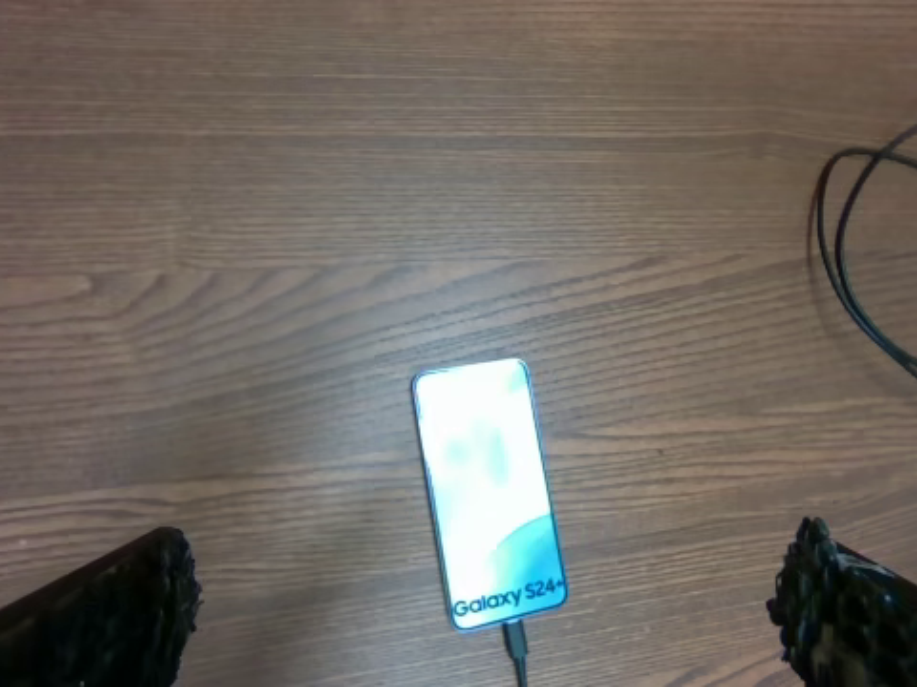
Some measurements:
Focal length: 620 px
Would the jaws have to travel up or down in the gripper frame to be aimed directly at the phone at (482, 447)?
down
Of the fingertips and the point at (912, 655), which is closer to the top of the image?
the fingertips
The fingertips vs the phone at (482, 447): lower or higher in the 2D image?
lower
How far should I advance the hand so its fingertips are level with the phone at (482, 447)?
250 millimetres
